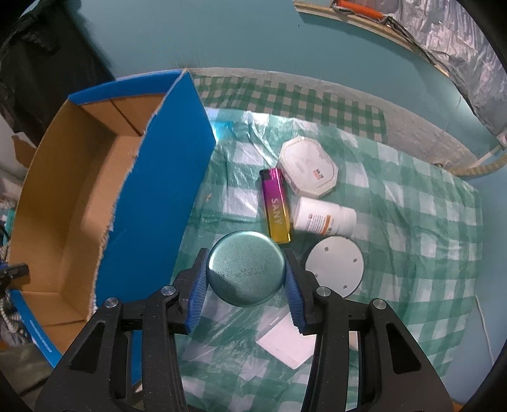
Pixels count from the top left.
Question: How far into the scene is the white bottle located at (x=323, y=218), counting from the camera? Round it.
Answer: 6 inches.

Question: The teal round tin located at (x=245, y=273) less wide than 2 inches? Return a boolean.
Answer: True

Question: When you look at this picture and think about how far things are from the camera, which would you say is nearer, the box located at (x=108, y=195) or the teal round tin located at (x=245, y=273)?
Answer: The teal round tin.

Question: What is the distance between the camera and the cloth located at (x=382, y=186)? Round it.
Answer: 8 inches.

